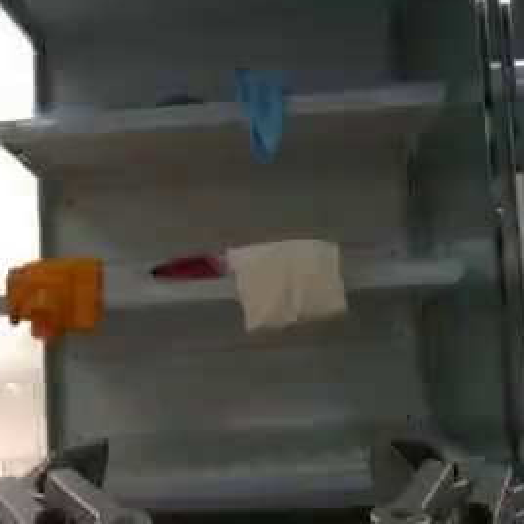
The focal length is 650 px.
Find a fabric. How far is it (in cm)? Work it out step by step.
Position in the image: (290, 284)
Edge pixels: (238, 291), (340, 274)
Apparent size = √((340 − 238)² + (291 − 274)²) = 103 px
Real size ≈ 19.0 cm
Distance = focal length × real size / apparent size = 650 × 19.0 / 103 = 119.9 cm
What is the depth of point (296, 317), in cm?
118.8
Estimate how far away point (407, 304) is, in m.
1.531
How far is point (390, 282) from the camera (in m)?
1.201
